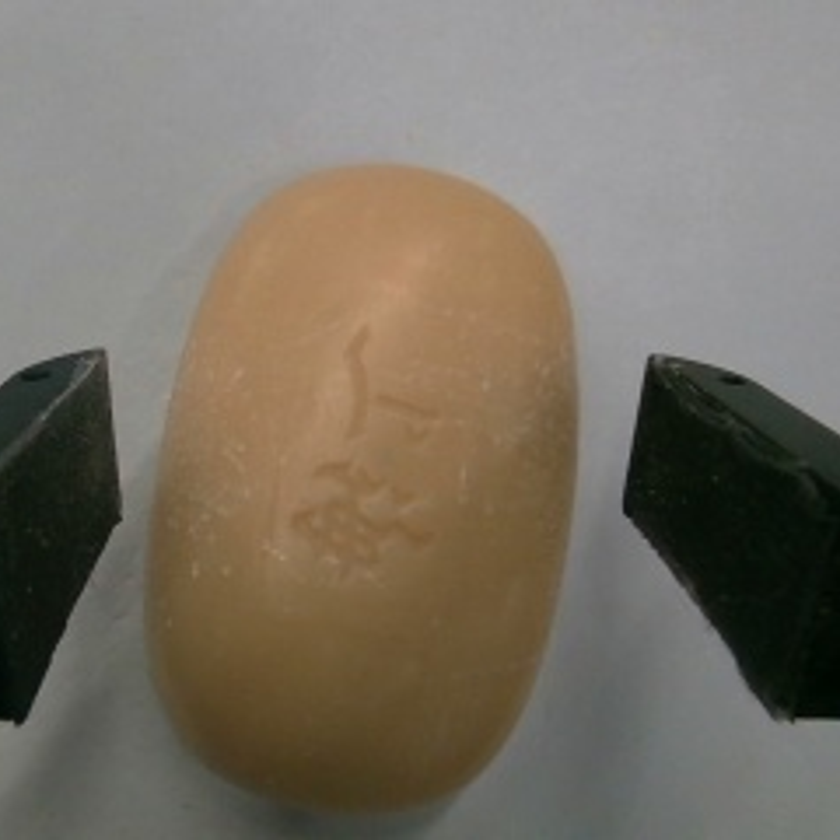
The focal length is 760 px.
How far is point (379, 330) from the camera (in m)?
0.093
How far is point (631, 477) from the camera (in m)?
0.103
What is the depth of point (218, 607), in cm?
9.0
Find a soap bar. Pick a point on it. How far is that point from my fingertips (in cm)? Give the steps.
Where the fingertips would meet: pixel (359, 387), depth ≈ 10.8 cm
Soap bar: pixel (365, 481), depth ≈ 8.9 cm
Ahead = object depth - fingertip depth = 8.9 - 10.8 = -1.9 cm
Right of the fingertips ≈ 0.0 cm
Down from the fingertips ≈ 1.2 cm
Total distance = sqrt(ahead^2 + right^2 + down^2) = sqrt((-1.9)^2 + 0.0^2 + 1.2^2) = 2.2 cm
